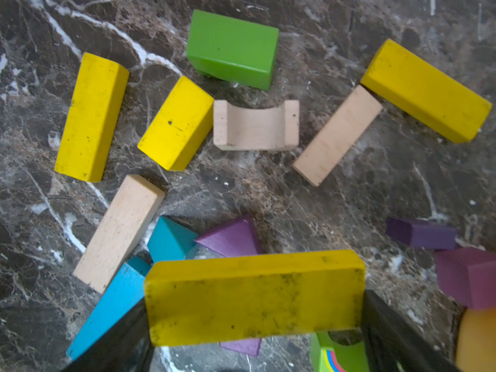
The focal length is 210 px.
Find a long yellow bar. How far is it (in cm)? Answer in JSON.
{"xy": [217, 300], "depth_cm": 8.3}
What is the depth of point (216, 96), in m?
0.174
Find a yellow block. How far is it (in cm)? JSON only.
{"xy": [399, 75], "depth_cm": 15.4}
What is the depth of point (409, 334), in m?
0.068
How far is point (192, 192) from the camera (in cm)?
17.6
